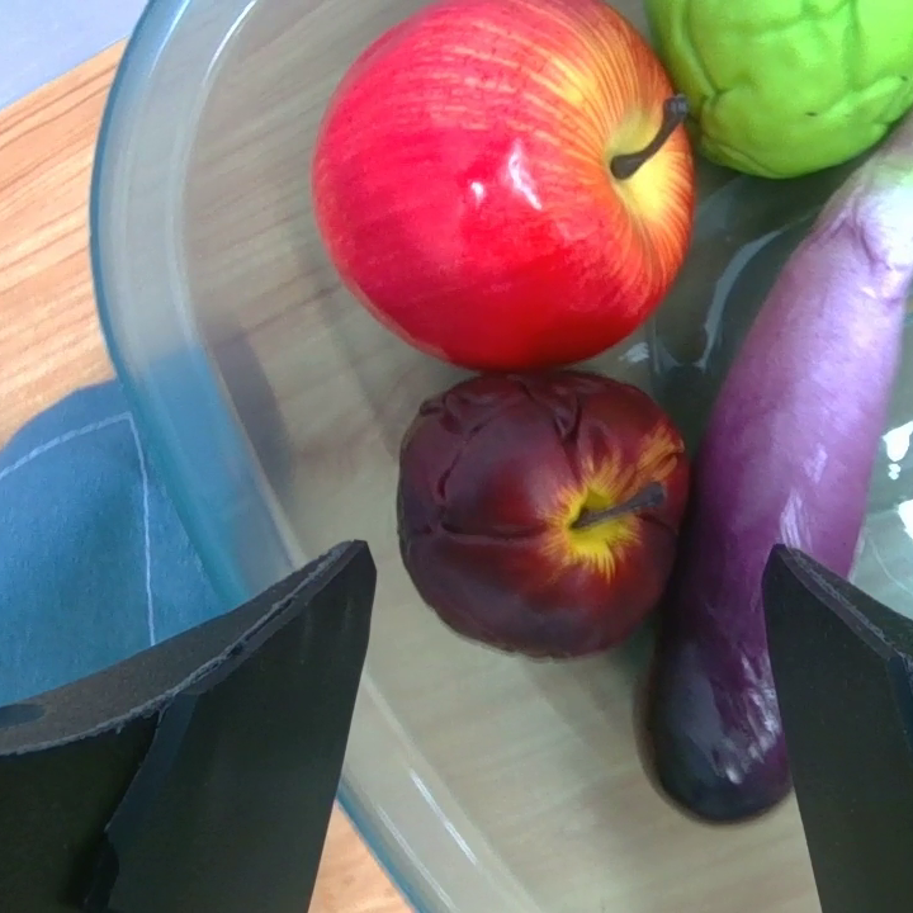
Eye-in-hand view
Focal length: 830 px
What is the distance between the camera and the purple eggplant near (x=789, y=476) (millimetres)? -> 170 millimetres
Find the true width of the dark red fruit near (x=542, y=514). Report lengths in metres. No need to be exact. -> 0.06 metres
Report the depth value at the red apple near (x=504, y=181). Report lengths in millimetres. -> 149 millimetres
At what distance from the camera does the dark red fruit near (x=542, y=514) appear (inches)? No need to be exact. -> 6 inches
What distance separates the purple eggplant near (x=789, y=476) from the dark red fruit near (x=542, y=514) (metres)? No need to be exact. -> 0.05 metres
